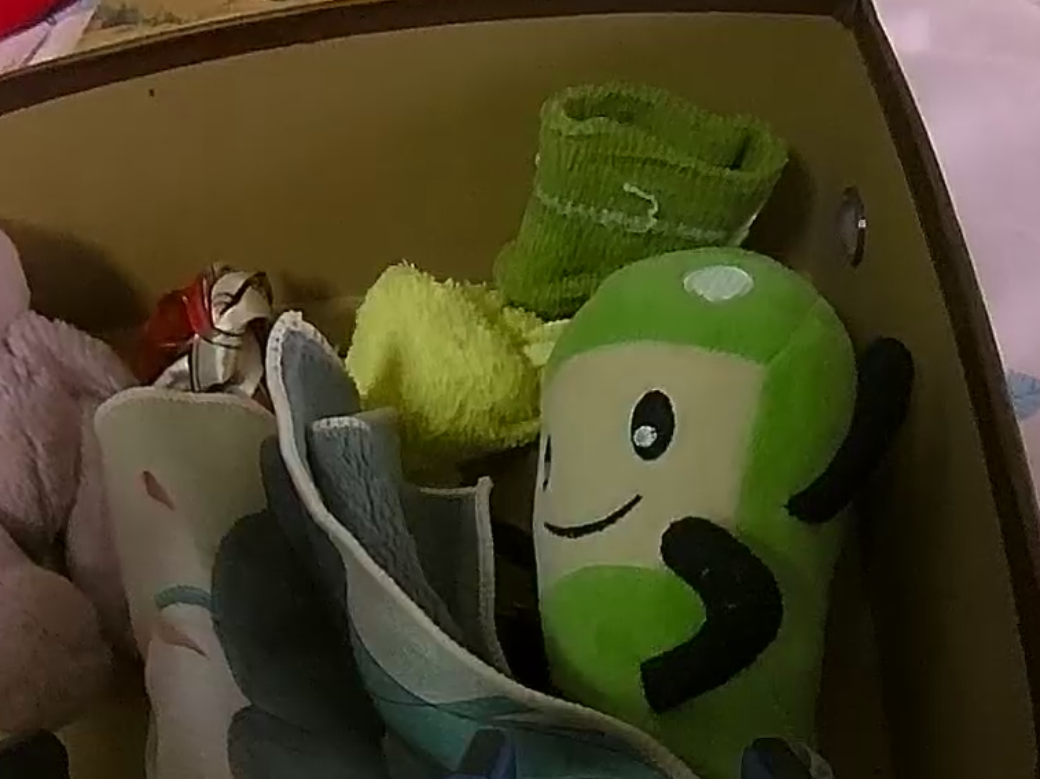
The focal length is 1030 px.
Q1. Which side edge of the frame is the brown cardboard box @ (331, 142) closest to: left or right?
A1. left

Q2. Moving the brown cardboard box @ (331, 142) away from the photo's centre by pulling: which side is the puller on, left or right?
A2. left

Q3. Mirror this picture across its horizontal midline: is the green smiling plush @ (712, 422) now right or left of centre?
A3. right

